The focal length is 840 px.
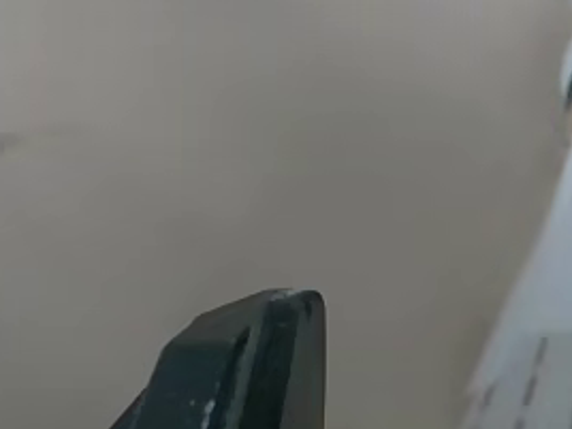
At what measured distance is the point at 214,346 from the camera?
75 mm

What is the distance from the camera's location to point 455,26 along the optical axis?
0.572ft

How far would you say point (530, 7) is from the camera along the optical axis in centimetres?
17.7

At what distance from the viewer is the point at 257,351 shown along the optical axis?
7.4 cm

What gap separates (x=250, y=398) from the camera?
2.74 inches

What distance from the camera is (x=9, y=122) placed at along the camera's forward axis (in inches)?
6.57

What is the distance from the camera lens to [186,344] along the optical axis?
0.248ft
